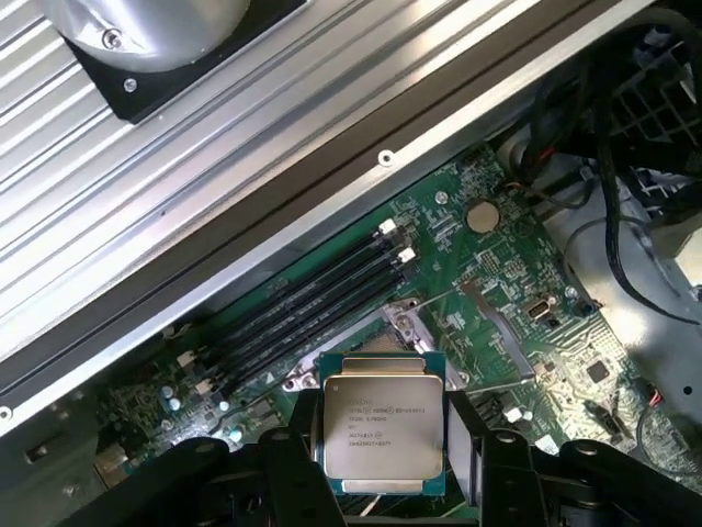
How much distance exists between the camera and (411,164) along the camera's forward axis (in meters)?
0.129

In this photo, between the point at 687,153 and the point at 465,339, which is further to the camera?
the point at 465,339

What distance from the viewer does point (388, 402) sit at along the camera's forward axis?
0.135 meters

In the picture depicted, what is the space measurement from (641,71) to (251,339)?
26.8 centimetres

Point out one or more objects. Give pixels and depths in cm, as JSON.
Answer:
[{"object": "cpu", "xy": [381, 429], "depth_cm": 13.4}]

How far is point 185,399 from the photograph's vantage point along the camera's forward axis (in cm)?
28.3

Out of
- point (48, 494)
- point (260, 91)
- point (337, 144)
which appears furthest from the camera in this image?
point (260, 91)

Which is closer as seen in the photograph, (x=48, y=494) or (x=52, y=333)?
(x=52, y=333)

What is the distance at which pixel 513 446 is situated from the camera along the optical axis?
9.8 cm

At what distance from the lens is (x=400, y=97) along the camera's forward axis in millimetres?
124

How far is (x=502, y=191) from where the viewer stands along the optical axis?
0.273 m

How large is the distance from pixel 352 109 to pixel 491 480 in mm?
267

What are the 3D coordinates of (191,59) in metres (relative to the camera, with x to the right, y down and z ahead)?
(-0.109, -0.143, 0.293)

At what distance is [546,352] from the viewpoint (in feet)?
0.898

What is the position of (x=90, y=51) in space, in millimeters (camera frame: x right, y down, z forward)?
(-171, -143, 280)

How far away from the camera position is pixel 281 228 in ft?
0.416

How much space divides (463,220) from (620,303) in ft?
0.398

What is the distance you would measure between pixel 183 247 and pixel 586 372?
0.258m
